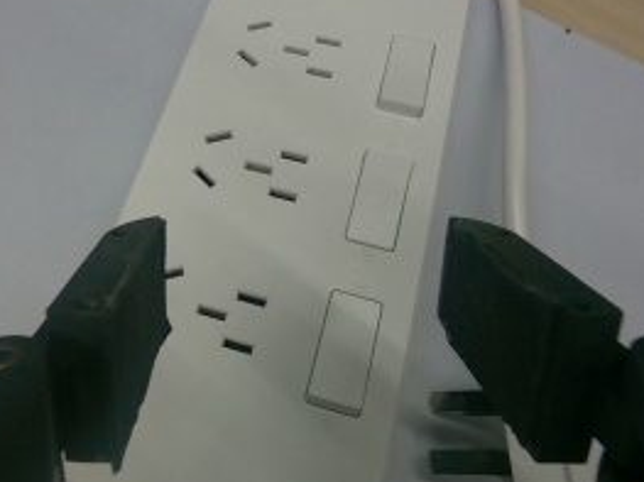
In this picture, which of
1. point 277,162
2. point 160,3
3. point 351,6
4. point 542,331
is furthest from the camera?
point 160,3

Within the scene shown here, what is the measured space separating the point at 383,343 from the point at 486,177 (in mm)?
79

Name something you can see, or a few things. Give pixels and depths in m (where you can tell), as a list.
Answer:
- white rocker switch [344, 351]: 0.133 m
- white cable [512, 116]

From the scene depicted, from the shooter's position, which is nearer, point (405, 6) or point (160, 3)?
point (405, 6)

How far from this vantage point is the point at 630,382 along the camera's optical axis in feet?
0.236

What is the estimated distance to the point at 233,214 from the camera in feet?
0.475

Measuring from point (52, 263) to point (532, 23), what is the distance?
194mm

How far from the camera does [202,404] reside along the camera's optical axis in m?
0.125

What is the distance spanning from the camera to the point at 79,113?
0.180 meters

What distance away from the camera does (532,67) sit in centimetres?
20.2

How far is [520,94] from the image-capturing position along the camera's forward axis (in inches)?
7.00

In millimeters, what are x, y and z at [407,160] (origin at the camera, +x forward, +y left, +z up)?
(156, -24, 23)

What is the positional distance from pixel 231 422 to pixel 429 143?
9.5cm

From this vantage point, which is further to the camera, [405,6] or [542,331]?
[405,6]

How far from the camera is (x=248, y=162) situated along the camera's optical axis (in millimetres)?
152

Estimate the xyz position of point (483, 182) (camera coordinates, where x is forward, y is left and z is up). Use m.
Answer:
(0.185, -0.053, 0.020)

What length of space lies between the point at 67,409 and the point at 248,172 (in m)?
0.094

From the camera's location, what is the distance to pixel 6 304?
153mm
